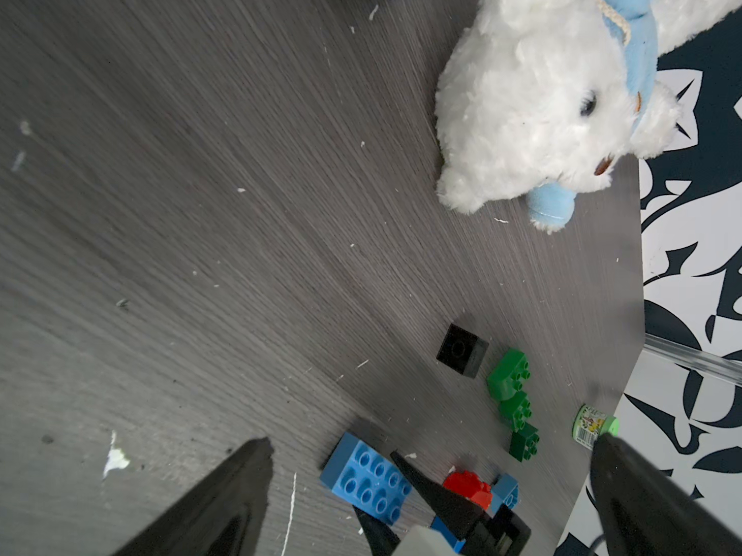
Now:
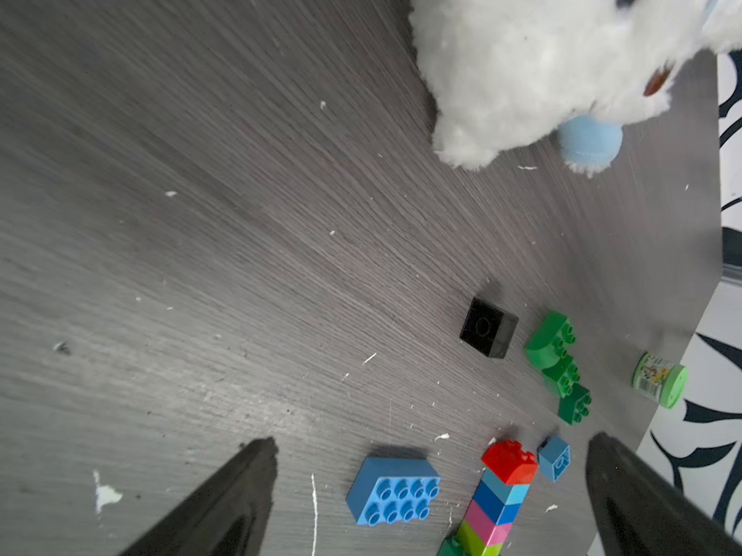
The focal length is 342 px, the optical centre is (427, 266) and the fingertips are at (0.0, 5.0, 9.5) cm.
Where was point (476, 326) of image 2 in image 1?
[452, 348]
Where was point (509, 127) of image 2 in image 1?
[501, 182]
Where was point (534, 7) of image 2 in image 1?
[531, 106]
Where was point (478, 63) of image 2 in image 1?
[489, 134]
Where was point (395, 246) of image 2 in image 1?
[397, 266]
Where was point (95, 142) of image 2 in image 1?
[198, 140]
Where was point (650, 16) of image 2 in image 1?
[600, 124]
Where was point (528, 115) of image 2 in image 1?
[517, 174]
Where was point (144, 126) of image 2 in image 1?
[235, 135]
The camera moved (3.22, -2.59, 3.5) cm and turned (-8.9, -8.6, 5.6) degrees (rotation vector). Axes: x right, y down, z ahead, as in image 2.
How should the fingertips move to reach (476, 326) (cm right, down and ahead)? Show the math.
In image 1: (452, 348)
Lens distortion: small
Without the rotation = (452, 348) rotated by (8.9, 8.6, -5.6) degrees = (509, 289)
Disparity in y = 289 - 326 = -37 px
Pixels from centre = 289 - 266 = 23 px
Depth = (focal length * move down - pixels from centre * move ahead) / disparity = (342 * (-2.59) - 23 * 3.5) / (-37) = (-885.78 - 80.5) / (-37) = -966.28 / (-37) = 26.1 cm
Right of the camera ≈ 3.7 cm
Down from the camera ≈ 4.3 cm
From the fingertips = (right, down, depth) - fingertips = (3.7, 4.3, 26.1) - (0.0, 5.0, 9.5) = (3.7, -0.7, 16.6) cm
Between the fingers? no
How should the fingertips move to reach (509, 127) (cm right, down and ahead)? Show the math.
In image 1: (501, 182)
Lens distortion: small
Without the rotation = (501, 182) rotated by (8.9, 8.6, -5.6) degrees = (550, 107)
Disparity in x = 550 - 509 = 41 px
Pixels from centre = 550 - 427 = 123 px
Depth = (focal length * move right - pixels from centre * move ahead) / disparity = (342 * 3.22 - 123 * 3.5) / 41 = (1101.24 - 430.5) / 41 = 670.74 / 41 = 16.4 cm
Right of the camera ≈ 3.9 cm
Down from the camera ≈ -6.2 cm
From the fingertips = (right, down, depth) - fingertips = (3.9, -6.2, 16.4) - (0.0, 5.0, 9.5) = (3.9, -11.2, 6.9) cm
Between the fingers? no
